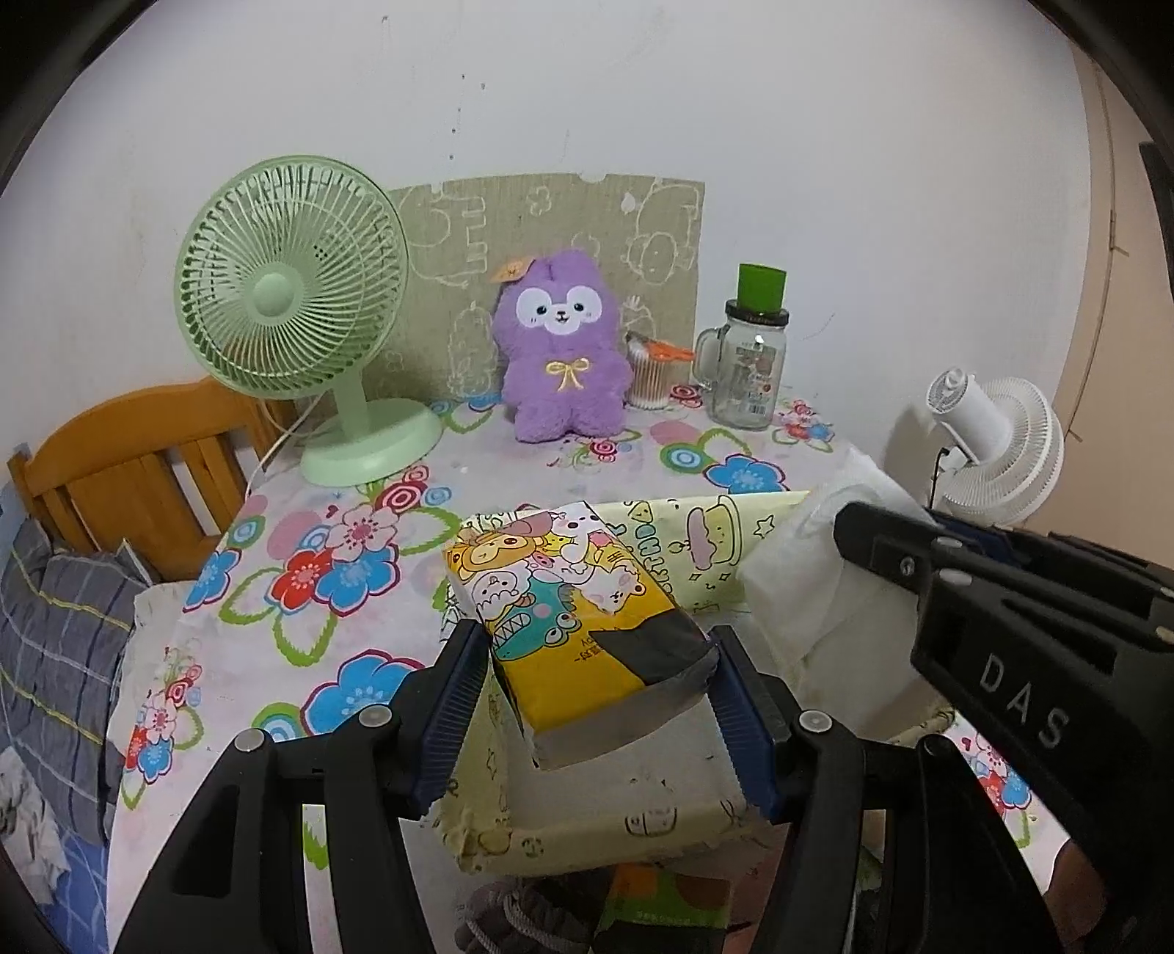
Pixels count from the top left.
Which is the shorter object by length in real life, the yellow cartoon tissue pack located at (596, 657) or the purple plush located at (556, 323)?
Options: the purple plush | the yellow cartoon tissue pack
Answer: the yellow cartoon tissue pack
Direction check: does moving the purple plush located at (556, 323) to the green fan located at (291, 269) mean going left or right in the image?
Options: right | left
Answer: left
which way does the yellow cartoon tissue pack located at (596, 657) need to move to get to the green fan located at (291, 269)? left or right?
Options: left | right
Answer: left
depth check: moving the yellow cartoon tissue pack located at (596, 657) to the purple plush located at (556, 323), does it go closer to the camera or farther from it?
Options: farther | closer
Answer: farther
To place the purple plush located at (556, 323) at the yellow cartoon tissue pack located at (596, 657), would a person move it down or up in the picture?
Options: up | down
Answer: down
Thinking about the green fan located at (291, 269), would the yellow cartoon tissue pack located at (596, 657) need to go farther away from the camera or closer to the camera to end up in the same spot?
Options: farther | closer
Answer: farther
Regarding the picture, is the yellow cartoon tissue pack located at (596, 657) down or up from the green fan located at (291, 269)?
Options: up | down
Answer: down
